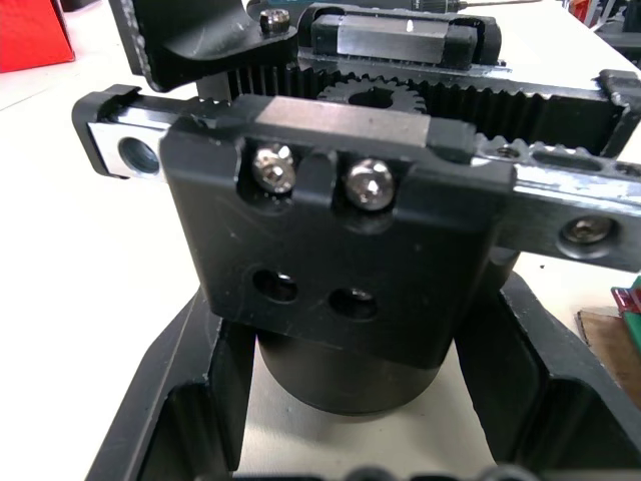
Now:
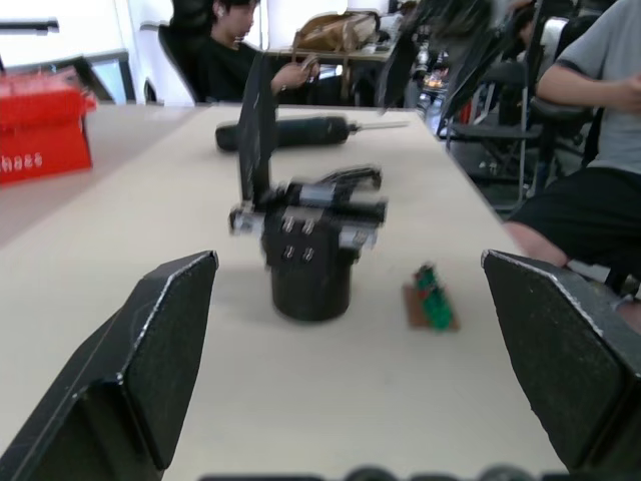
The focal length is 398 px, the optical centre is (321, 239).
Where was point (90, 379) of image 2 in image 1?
on the gripper
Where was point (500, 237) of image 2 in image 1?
out of view
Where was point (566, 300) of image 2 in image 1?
on the gripper
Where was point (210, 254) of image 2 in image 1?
on the gripper
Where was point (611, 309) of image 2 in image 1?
on the gripper
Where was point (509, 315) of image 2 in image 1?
on the gripper
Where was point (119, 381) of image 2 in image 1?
on the gripper
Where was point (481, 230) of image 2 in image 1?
out of view
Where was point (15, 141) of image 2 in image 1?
out of view
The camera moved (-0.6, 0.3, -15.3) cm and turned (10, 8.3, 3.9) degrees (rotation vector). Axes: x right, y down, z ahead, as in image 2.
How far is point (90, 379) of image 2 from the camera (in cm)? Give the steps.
Same point in image 1: it moves with the camera, so can't triangulate
Depth by eye ~ 5.7 cm
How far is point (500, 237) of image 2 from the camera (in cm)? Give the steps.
Same point in image 1: out of view, so can't triangulate
Depth by eye ~ 31.9 cm
